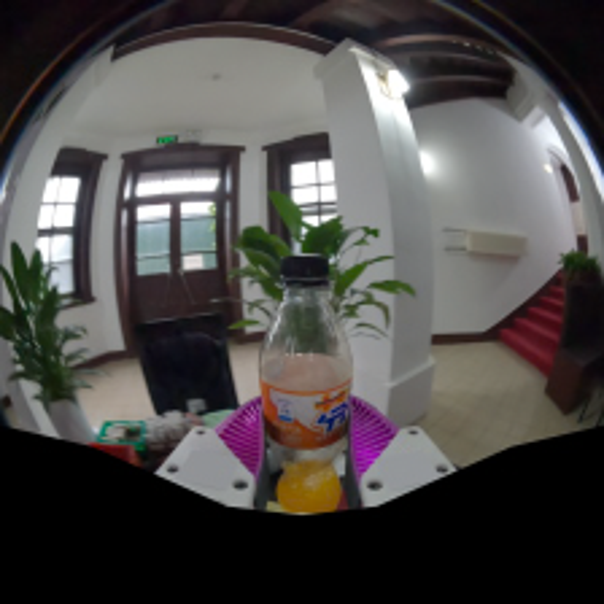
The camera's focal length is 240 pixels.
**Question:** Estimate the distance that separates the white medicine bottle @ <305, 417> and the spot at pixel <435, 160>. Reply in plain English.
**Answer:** This photo doesn't show any white medicine bottle.

